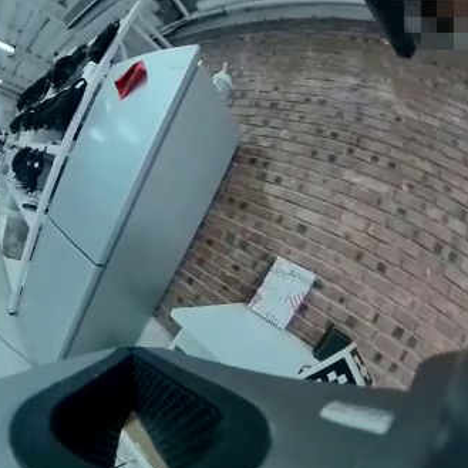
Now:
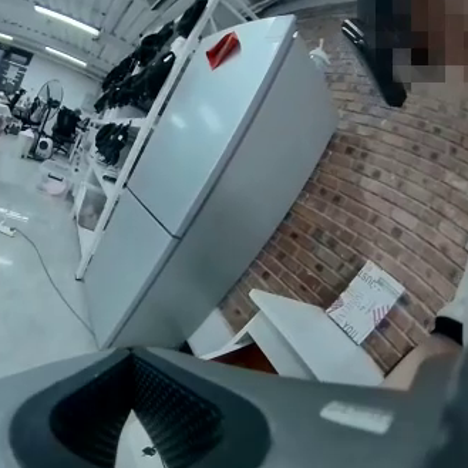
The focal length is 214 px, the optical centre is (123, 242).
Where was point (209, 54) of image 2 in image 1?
[118, 84]
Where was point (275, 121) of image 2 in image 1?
[181, 146]
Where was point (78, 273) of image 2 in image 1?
[11, 307]
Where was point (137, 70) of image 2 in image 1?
[51, 93]
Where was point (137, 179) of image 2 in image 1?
[56, 208]
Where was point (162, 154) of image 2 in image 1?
[79, 182]
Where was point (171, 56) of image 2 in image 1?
[83, 82]
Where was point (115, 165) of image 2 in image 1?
[34, 192]
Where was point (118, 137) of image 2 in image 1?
[35, 164]
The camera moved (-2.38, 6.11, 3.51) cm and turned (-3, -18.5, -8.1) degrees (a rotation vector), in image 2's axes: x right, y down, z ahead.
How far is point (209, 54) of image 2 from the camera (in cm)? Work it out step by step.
Match in image 1: (118, 84)
Lens distortion: too large to triangulate
Estimated depth ≈ 64.2 cm
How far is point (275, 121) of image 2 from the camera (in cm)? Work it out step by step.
Match in image 1: (181, 146)
Lens distortion: too large to triangulate
Estimated depth ≈ 56.3 cm
